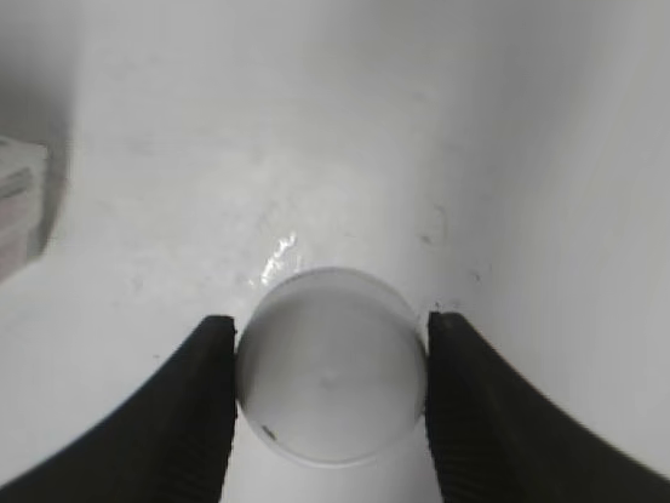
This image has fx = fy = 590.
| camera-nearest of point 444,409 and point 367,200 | point 444,409 |
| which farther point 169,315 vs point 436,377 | point 169,315 |
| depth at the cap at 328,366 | 11.2 cm |
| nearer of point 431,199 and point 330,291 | point 330,291 |
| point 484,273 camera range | 26.2 cm |
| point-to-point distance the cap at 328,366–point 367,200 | 14.7 cm |
